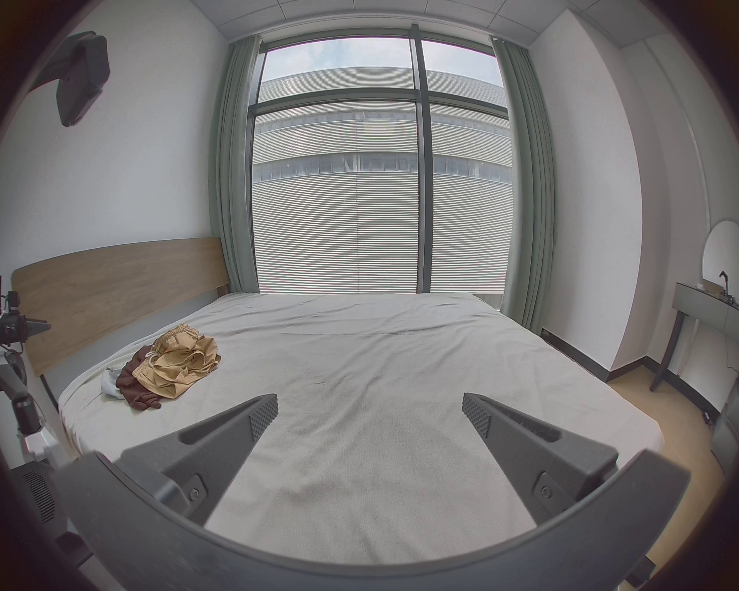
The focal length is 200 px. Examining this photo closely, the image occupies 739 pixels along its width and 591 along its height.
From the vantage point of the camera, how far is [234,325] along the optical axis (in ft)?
2.86

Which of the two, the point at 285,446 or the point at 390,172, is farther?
the point at 390,172

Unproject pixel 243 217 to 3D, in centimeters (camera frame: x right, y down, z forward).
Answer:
(-97.5, -60.2, 132.3)

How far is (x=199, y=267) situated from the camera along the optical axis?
1.14 metres

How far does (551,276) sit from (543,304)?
243 mm

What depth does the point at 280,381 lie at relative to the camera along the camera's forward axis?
1.739 feet

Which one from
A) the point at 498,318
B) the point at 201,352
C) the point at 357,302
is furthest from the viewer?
the point at 357,302

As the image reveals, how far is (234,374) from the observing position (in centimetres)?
54.0

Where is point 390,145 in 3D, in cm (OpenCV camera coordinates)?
(17.1, -119.7, 135.3)

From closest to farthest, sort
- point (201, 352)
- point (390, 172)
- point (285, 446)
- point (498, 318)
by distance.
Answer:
1. point (285, 446)
2. point (201, 352)
3. point (498, 318)
4. point (390, 172)

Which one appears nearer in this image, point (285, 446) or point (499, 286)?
point (285, 446)

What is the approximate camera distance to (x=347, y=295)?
143.6cm

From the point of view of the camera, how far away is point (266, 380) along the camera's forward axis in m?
0.53

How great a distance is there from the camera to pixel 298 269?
1.58m

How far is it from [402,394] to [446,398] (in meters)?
0.11

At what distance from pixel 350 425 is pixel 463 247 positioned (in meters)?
1.48

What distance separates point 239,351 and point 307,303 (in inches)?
23.99

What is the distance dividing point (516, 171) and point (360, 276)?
1.51 meters

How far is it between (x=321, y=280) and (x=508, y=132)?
2.09 metres

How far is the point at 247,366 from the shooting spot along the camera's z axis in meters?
0.59

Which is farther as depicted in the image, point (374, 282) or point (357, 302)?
point (374, 282)

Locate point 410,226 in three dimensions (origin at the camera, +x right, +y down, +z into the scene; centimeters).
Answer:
(32.4, -55.6, 152.1)

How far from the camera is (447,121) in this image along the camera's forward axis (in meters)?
1.22
